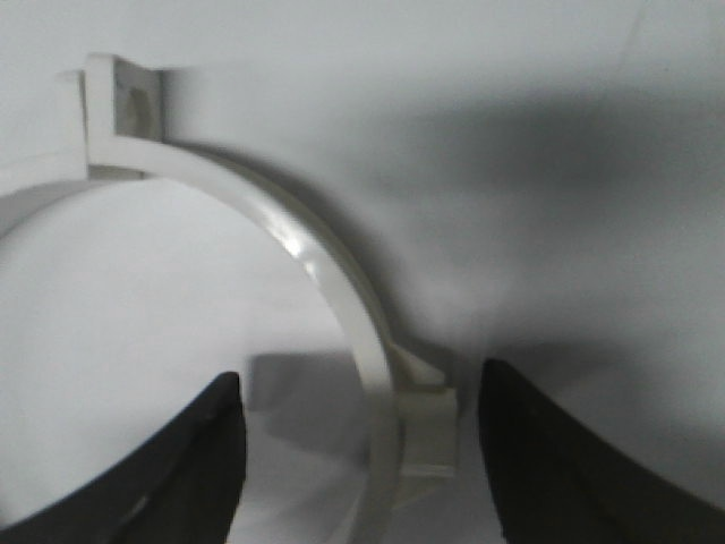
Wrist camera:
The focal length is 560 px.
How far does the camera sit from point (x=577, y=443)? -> Approx. 8.2 cm.
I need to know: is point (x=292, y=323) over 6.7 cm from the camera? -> Yes.
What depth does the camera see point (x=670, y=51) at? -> Approx. 11.2 cm.
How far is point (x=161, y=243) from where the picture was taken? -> Approx. 12.5 cm.
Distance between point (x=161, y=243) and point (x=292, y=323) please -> Approx. 3.4 cm.
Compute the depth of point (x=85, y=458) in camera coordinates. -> Approx. 13.2 cm.
